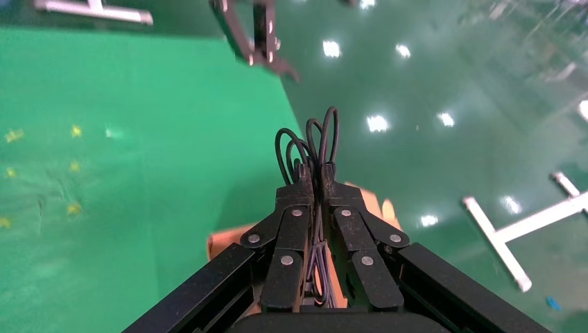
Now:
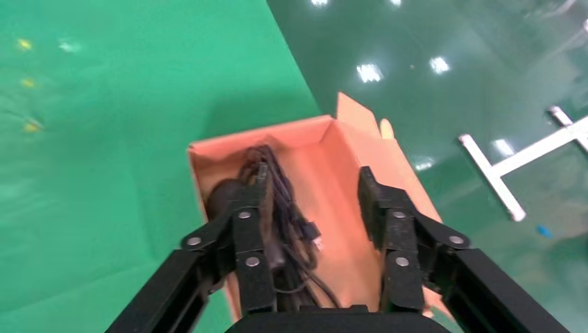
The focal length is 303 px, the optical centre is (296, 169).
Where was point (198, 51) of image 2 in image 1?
[220, 130]
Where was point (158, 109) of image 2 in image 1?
[183, 187]
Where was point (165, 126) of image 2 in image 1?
[189, 204]
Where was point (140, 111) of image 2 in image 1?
[167, 190]
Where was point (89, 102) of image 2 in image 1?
[124, 183]
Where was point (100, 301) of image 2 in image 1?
out of view
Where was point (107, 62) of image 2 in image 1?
[141, 145]
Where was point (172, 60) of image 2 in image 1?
[197, 140]
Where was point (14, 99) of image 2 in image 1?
[62, 183]
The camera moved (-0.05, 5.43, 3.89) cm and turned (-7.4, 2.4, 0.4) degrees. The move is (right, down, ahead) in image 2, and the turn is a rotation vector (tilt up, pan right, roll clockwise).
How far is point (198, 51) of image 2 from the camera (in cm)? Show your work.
Match in image 1: (220, 130)
Lens distortion: small
Without the rotation = (220, 130) rotated by (7.4, -2.4, -0.4) degrees = (204, 89)
Shift in y = 89 - 51 = 38 px
Pixels from centre = 89 - 169 = -80 px
Depth = (focal length * move down - pixels from centre * move ahead) / shift = (303 * 5.43 - (-80) * 3.89) / 38 = (1645.29 - (-311.2)) / 38 = 1956.49 / 38 = 51.5 cm
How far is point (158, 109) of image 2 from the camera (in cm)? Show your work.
Match in image 1: (183, 187)
Lens distortion: small
Without the rotation = (183, 187) rotated by (7.4, -2.4, -0.4) degrees = (168, 149)
Shift in y = 149 - 109 = 40 px
Pixels from centre = 149 - 169 = -20 px
Depth = (focal length * move down - pixels from centre * move ahead) / shift = (303 * 5.43 - (-20) * 3.89) / 40 = (1645.29 - (-77.8)) / 40 = 1723.09 / 40 = 43.1 cm
